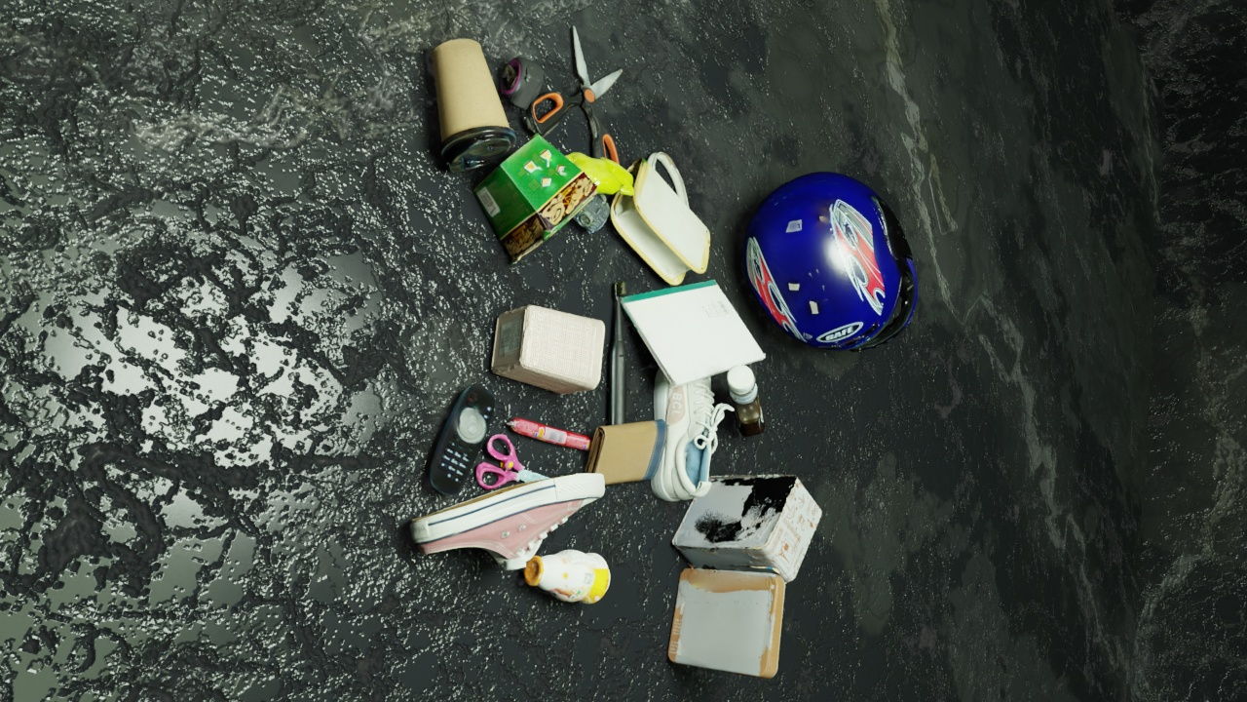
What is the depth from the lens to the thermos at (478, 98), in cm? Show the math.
Opposite edges: (444, 42), (485, 165)
Physical size across the view ≈ 15.6 cm
Size in pixels = √((485 − 444)² + (165 − 42)²) = 130 px
Focal length ≈ 890 px
Distance from the camera = focal length × physical size ÷ size in pixels = 890 × 15.6 ÷ 130 = 106.8 cm
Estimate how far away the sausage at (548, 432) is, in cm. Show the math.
Opposite edges: (506, 423), (590, 445)
Physical size across the view ≈ 11.1 cm
Size in pixels = √((590 − 506)² + (445 − 423)²) = 87 px
Distance from the camera = focal length × physical size ÷ size in pixels = 890 × 11.1 ÷ 87 = 113.6 cm
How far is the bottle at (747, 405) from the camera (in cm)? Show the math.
Opposite edges: (738, 366), (752, 435)
Physical size across the view ≈ 10.3 cm
Size in pixels = √((752 − 738)² + (435 − 366)²) = 70 px
Distance from the camera = focal length × physical size ÷ size in pixels = 890 × 10.3 ÷ 70 = 131.0 cm
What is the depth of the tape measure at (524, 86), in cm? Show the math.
Opposite edges: (521, 57), (521, 109)
Physical size across the view ≈ 6.7 cm
Size in pixels = 109 − 57 = 52 px
Distance from the camera = focal length × physical size ÷ size in pixels = 890 × 6.7 ÷ 52 = 114.7 cm
